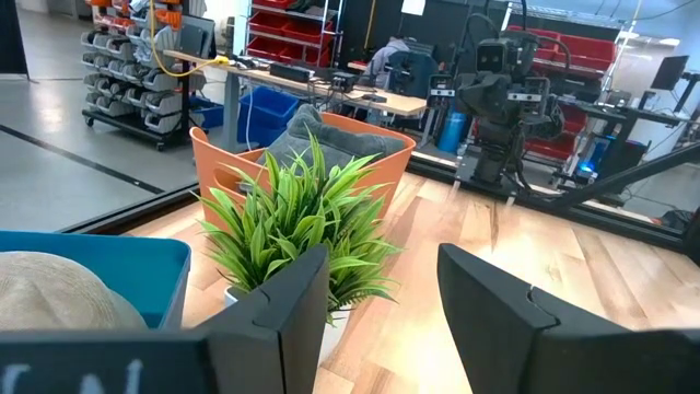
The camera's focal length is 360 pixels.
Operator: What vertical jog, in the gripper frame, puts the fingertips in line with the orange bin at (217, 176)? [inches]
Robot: 1.6 inches down
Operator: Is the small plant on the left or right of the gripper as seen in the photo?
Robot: left
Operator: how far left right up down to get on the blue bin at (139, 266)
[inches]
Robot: 7.2 inches left; 3.6 inches down
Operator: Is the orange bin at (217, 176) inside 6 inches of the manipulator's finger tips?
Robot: no
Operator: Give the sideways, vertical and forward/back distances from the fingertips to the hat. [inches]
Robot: 5.6 inches left; 1.2 inches down; 1.0 inches forward
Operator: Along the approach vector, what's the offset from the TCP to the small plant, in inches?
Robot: 3.8 inches
